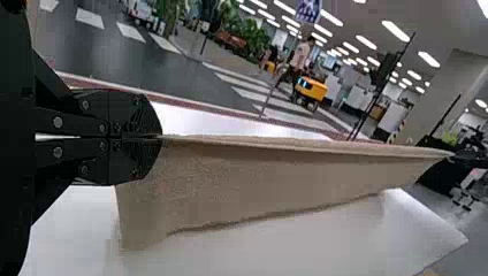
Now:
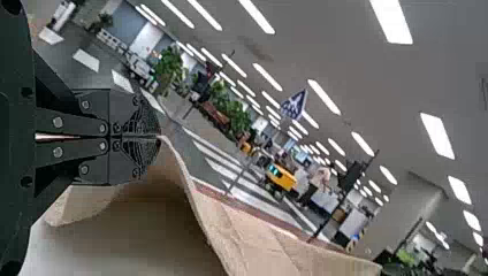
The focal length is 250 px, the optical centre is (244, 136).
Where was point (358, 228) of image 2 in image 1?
[398, 120]
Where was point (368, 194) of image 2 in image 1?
[408, 85]
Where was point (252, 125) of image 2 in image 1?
[272, 42]
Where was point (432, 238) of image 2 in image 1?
[482, 114]
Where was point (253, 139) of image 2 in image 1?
[276, 56]
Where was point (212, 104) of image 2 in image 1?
[224, 29]
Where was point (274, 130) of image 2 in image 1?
[295, 41]
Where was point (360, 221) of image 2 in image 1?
[400, 113]
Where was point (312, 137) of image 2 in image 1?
[337, 38]
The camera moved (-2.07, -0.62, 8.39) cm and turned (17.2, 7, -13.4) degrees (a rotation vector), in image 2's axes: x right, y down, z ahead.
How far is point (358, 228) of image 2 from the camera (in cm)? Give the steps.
In image 1: (398, 120)
Lens distortion: small
With the camera's turn undone = (398, 120) rotated by (-17.2, -7, 13.4) degrees = (355, 227)
Shift in x = 355 - 358 = -3 px, too small to triangulate
Estimated depth: about 648.1 cm
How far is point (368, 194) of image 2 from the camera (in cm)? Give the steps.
In image 1: (408, 85)
Lens distortion: small
With the camera's turn undone = (408, 85) rotated by (-17.2, -7, 13.4) degrees = (367, 195)
Shift in x = 367 - 368 = -1 px, too small to triangulate
Estimated depth: about 714.1 cm
